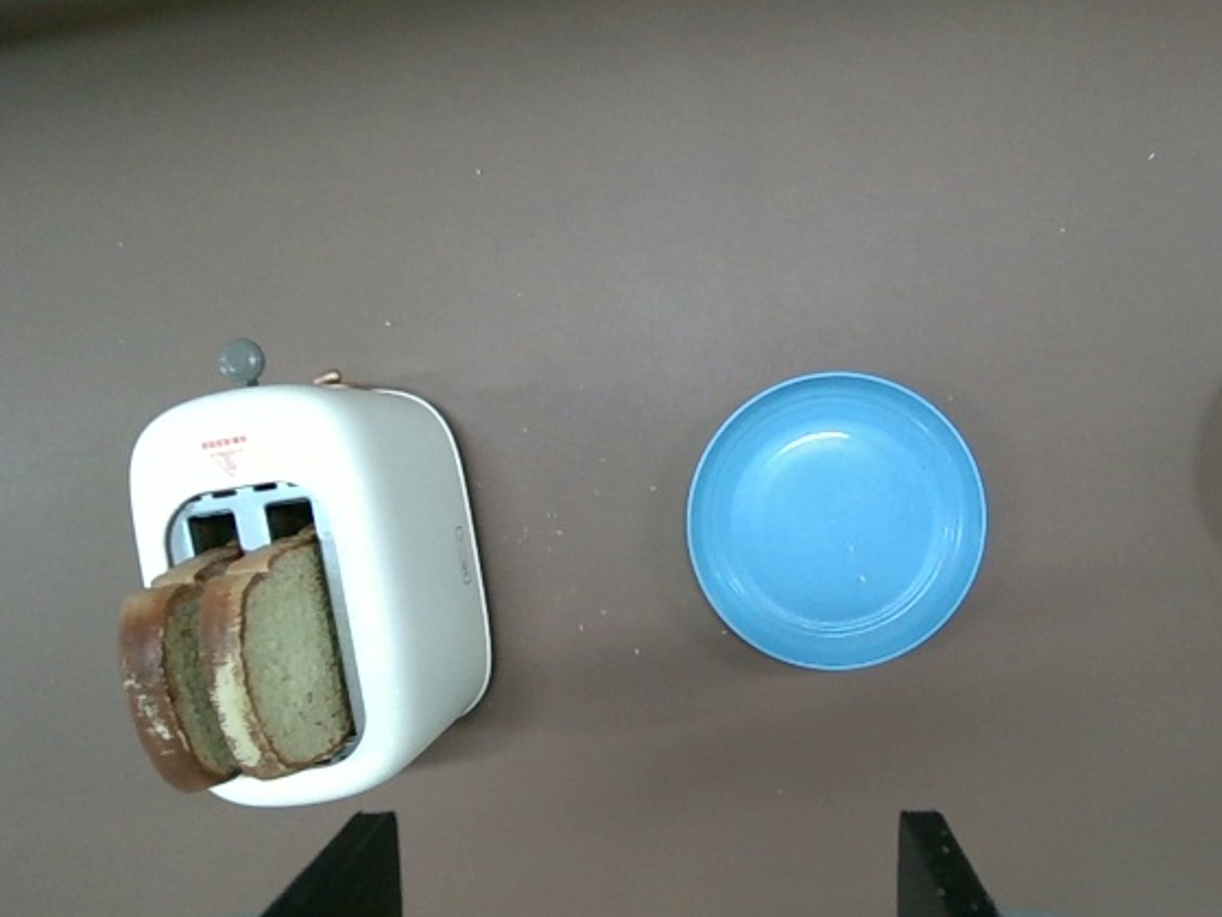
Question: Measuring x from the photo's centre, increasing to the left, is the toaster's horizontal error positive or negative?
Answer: Positive.

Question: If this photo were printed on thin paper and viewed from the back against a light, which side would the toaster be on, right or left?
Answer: Right.

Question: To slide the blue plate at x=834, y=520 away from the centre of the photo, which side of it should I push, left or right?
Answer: Left.

